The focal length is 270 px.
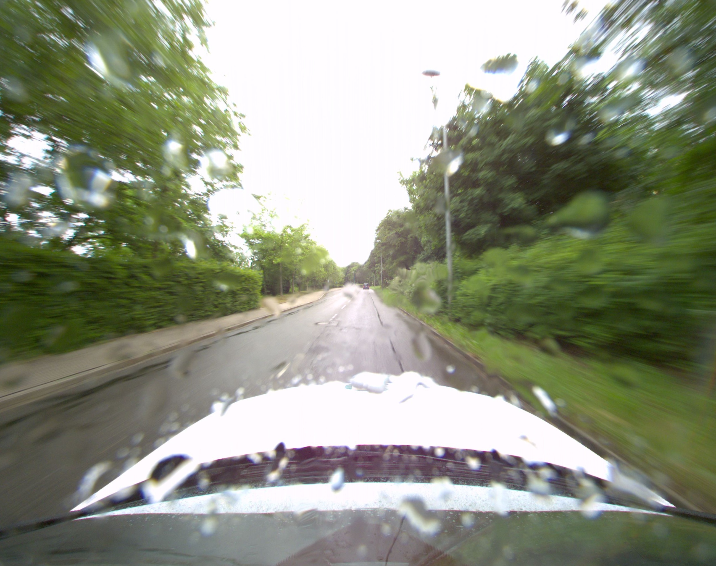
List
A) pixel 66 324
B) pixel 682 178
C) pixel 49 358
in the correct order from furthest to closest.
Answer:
pixel 66 324, pixel 49 358, pixel 682 178

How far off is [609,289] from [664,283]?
0.54m

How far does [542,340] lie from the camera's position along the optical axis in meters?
5.02

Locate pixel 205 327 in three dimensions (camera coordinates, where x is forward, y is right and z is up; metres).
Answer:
(9.77, -5.74, -1.67)

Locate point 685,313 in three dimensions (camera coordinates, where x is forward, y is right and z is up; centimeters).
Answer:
(292, 352, -34)

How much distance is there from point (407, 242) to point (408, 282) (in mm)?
19807

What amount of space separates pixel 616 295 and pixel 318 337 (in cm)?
642

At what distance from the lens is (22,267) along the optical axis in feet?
18.3

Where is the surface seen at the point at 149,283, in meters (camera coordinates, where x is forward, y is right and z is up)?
(8.82, -7.03, -0.08)

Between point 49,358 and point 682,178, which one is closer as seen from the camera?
point 682,178

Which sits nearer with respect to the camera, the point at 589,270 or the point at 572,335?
the point at 589,270

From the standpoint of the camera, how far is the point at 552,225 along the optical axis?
10448mm

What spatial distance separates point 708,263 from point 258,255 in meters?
33.0

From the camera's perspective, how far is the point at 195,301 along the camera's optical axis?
36.0 feet

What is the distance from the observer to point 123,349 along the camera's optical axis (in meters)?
6.55

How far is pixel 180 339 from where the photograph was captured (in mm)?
7723

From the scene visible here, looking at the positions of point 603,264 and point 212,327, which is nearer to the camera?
point 603,264

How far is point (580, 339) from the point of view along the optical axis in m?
4.14

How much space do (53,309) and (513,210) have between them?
14048mm

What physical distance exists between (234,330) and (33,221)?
12691 mm

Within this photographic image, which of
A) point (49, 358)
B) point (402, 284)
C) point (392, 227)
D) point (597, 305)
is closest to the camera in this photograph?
point (597, 305)

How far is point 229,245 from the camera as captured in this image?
27049mm

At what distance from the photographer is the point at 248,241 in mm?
31070
